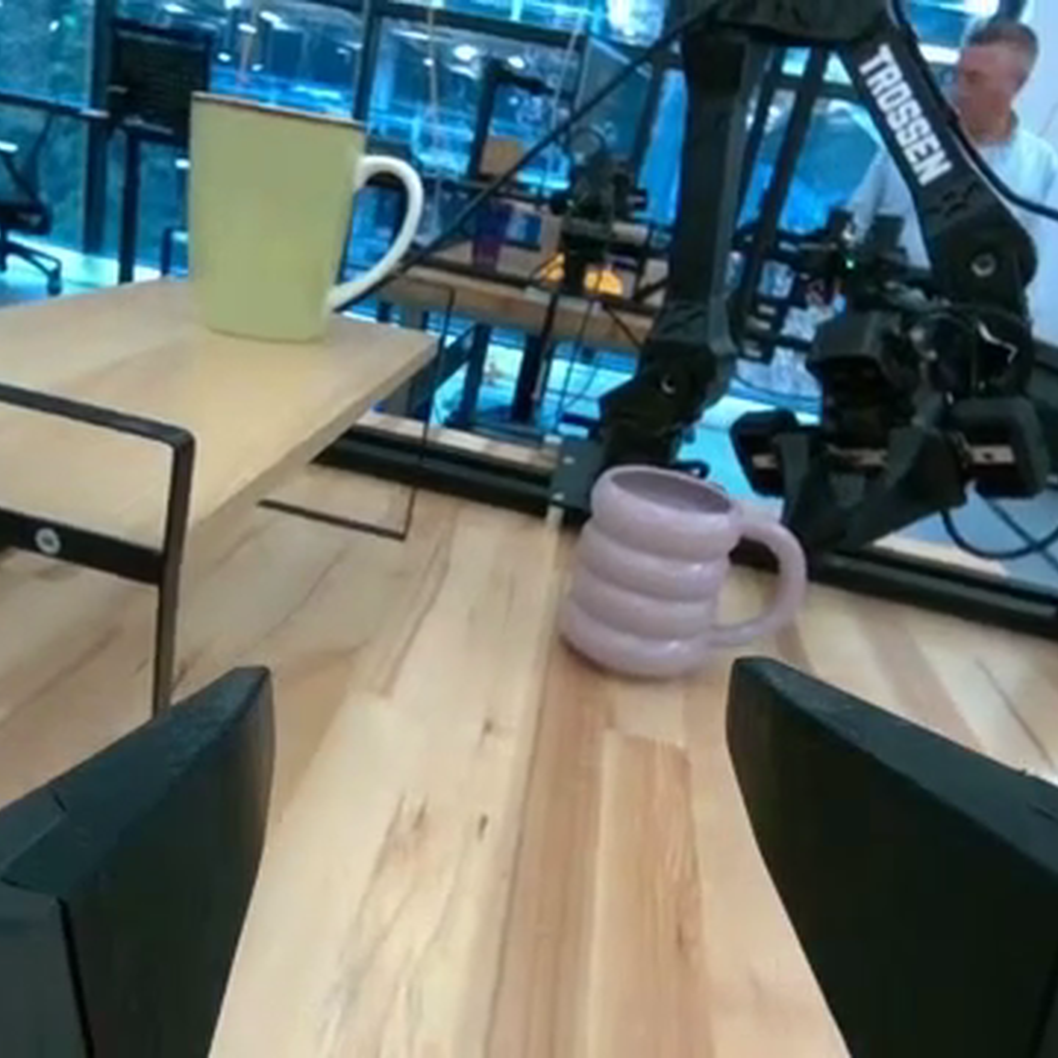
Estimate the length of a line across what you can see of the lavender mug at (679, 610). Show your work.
True size ~ 11.9 cm
Endpoints: (661, 678), (714, 485)
Size in pixels = sqrt((714 - 661)**2 + (678 - 485)**2) = 200 px
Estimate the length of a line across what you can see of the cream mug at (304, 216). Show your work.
True size ~ 11.6 cm
Endpoints: (300, 337), (308, 114)
Size in pixels = sqrt((308 - 300)**2 + (337 - 114)**2) = 223 px
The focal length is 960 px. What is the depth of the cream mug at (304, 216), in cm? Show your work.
Depth = focal length * true size / size in pixels = 960 * 11.6 / 223 = 49.9 cm
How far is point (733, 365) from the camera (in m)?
0.713
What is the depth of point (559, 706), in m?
0.515
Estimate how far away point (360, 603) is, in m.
0.584
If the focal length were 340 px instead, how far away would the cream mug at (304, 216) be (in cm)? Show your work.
Depth = focal length * true size / size in pixels = 340 * 11.6 / 223 = 17.7 cm
